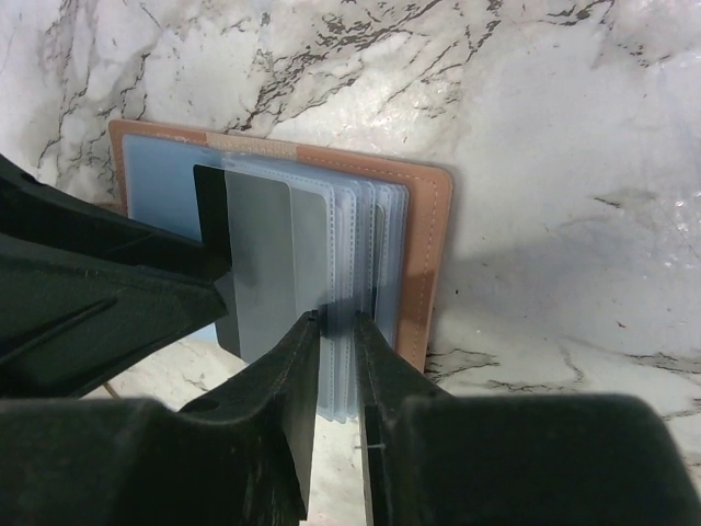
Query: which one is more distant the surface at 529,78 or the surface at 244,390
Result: The surface at 529,78 is further away.
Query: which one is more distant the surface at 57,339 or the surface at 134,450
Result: The surface at 57,339 is further away.
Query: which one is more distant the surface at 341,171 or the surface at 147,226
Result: The surface at 147,226 is further away.
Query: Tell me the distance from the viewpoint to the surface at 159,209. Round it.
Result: Roughly 7 inches from the viewpoint.
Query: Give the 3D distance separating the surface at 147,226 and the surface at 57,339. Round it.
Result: approx 2 inches
